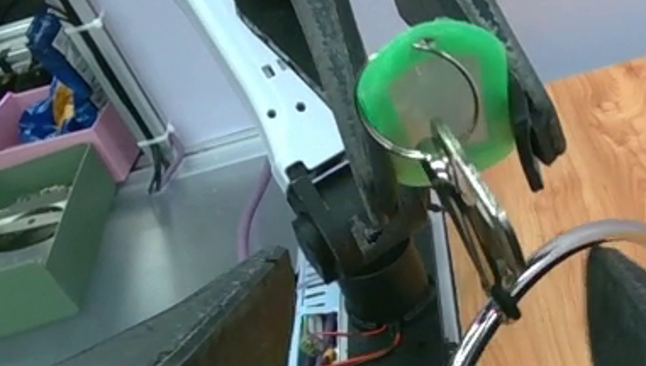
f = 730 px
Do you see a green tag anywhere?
yes
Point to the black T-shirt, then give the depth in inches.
not in this picture
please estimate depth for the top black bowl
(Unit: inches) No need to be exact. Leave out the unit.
can't see any top black bowl
